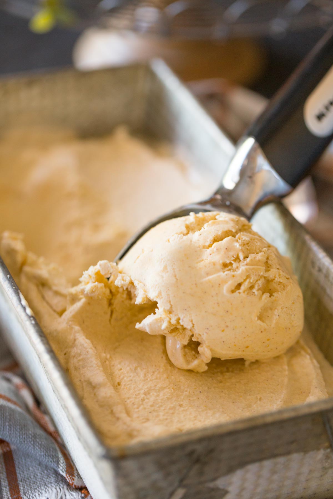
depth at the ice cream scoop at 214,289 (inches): 9.7
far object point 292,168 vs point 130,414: point 292,168
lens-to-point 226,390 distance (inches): 9.8
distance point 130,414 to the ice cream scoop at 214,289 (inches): 1.8
